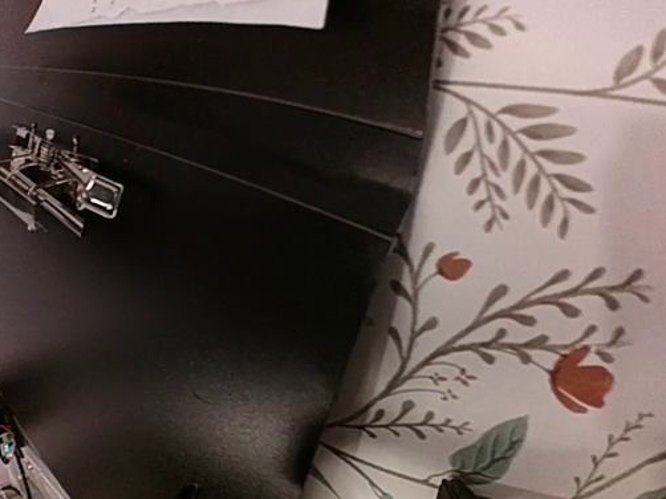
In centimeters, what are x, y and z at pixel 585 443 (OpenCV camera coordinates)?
(4.8, 3.6, 7.1)

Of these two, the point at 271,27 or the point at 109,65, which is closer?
the point at 271,27

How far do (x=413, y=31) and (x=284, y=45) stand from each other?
28 millimetres

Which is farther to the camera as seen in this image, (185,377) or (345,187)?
(185,377)

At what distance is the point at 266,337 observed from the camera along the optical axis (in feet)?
0.34

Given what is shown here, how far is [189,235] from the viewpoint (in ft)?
0.37

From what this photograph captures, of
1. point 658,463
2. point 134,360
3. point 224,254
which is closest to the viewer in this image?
point 658,463

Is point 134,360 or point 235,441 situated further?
point 134,360

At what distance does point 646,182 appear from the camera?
5.9cm

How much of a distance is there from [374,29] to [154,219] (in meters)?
0.08

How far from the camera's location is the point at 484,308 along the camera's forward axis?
3.14 inches

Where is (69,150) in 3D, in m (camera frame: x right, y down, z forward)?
(-0.098, -0.038, 0.147)

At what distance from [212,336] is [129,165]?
5.8 centimetres

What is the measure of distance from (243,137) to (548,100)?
0.06 meters

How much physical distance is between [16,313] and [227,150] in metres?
0.21

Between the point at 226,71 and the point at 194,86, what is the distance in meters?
0.01

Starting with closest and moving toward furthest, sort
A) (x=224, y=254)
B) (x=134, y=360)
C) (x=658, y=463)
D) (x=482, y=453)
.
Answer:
1. (x=658, y=463)
2. (x=482, y=453)
3. (x=224, y=254)
4. (x=134, y=360)

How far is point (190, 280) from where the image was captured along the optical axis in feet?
0.38

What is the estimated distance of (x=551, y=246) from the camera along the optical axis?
0.07m

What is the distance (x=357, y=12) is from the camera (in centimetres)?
7.8

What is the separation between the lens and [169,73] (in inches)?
4.27

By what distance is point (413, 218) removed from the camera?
85 mm

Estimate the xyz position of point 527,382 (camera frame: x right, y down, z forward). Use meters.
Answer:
(0.037, 0.024, 0.077)
